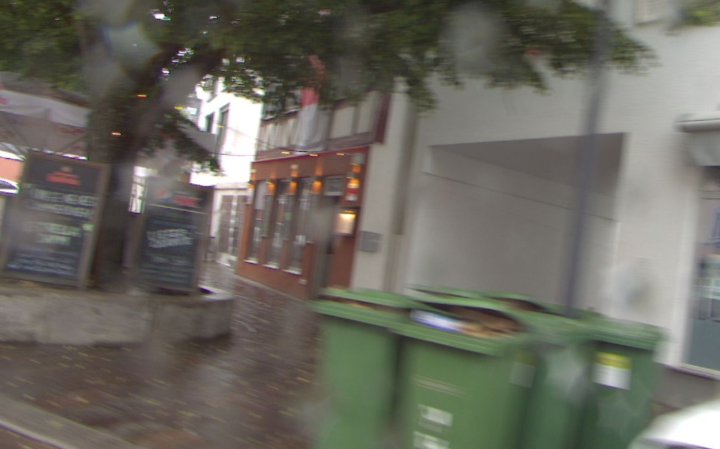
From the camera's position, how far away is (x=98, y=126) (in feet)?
25.9

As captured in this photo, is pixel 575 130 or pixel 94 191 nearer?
pixel 94 191

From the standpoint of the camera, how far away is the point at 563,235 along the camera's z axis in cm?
1250

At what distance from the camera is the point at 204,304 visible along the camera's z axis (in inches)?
289

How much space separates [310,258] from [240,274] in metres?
4.27

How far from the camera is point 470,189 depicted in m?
11.2

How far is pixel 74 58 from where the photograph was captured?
9962 mm

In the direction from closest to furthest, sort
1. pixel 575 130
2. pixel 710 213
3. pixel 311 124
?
pixel 710 213
pixel 575 130
pixel 311 124

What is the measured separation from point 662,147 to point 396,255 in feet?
17.7

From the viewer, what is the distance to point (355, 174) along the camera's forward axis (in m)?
11.5

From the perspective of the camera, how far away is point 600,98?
4559 mm

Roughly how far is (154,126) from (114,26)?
1135mm

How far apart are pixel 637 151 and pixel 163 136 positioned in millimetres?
6215

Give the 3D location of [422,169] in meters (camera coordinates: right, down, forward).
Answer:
(1.09, -0.91, 10.78)

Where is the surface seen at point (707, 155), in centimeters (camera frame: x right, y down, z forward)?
(380, -74, 637)

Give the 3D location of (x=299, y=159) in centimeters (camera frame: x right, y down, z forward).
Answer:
(-128, -137, 1411)

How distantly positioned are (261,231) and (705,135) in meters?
11.2

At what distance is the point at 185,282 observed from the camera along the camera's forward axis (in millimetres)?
7914

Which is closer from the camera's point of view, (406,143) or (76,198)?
(76,198)

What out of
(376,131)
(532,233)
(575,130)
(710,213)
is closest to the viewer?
(710,213)

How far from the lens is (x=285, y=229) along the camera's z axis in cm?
1416

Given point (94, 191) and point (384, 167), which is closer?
point (94, 191)

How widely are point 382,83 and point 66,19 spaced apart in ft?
16.5
